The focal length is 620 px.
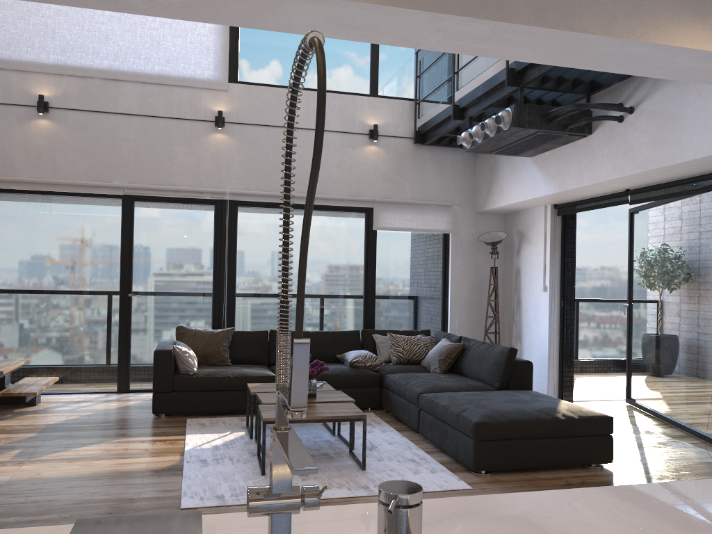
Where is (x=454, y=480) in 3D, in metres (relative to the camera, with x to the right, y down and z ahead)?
(0.59, 1.23, 3.72)

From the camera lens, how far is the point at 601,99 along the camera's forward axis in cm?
503

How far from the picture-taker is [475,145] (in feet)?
18.6

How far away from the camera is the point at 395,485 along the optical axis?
1.07 m

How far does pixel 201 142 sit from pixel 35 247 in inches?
78.0

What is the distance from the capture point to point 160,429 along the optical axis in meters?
4.86

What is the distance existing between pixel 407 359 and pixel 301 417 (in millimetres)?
5344

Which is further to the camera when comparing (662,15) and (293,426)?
(293,426)

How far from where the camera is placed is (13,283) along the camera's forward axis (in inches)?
241

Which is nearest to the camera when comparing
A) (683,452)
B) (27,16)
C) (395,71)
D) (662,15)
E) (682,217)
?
(662,15)

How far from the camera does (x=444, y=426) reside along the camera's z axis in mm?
4281

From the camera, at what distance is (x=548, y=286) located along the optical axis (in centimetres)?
645

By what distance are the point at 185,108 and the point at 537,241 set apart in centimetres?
401

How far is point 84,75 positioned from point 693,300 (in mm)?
6100

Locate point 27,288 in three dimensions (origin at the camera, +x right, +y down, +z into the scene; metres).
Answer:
(-3.28, 0.12, 6.16)

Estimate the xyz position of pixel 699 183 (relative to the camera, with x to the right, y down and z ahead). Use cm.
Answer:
(258, -70, 462)

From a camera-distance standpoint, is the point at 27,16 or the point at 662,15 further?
the point at 27,16

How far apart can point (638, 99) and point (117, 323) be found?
5.23 meters

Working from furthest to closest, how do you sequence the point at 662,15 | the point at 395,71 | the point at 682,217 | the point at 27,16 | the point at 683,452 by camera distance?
the point at 395,71 > the point at 27,16 > the point at 682,217 > the point at 683,452 > the point at 662,15

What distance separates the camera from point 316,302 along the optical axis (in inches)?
272

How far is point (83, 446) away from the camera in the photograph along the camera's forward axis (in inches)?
170

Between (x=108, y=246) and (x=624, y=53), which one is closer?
(x=624, y=53)

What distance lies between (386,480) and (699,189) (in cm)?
318
